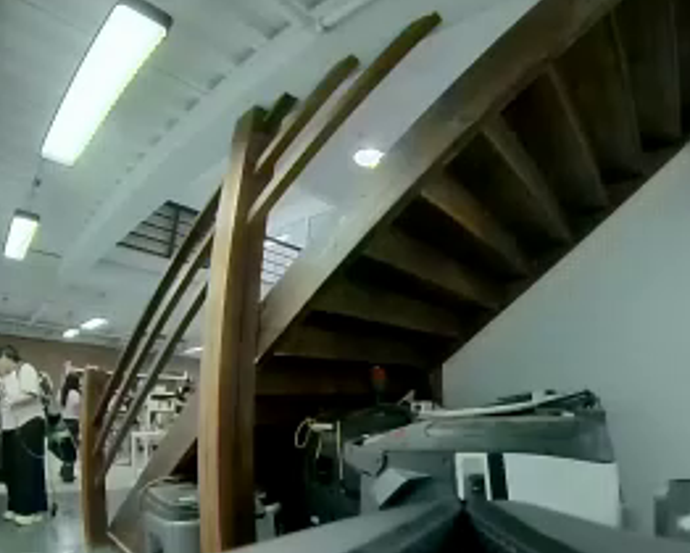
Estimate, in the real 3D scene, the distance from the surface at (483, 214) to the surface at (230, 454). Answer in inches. 52.9 in
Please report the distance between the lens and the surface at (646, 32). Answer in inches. 40.7 in
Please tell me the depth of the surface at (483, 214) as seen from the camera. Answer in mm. 1560 mm
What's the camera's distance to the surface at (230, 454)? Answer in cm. 135.9 cm
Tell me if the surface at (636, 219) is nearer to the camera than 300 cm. yes
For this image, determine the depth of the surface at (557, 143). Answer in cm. 133.8 cm
